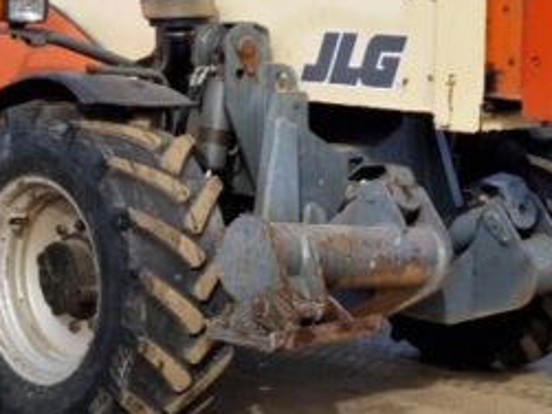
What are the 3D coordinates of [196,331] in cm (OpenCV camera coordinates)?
(-24, 39, 475)

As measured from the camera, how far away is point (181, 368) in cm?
481

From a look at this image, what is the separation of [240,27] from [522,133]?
1.21 meters

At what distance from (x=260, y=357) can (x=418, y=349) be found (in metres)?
0.72

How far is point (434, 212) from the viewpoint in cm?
517

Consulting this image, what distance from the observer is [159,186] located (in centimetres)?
486

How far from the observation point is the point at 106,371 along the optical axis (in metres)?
4.97

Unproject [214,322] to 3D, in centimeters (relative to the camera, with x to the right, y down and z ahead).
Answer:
(-19, 36, 474)

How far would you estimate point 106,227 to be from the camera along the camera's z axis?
4930 mm

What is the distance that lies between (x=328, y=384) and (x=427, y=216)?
4.78ft

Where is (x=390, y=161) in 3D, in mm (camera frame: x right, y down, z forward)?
(410, -162, 5419)

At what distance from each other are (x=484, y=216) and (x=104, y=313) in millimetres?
1365

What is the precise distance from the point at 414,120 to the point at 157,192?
1048mm

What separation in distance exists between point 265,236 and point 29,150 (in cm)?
110

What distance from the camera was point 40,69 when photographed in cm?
556

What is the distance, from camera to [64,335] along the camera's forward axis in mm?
5548

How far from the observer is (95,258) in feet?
16.7

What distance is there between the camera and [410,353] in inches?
273
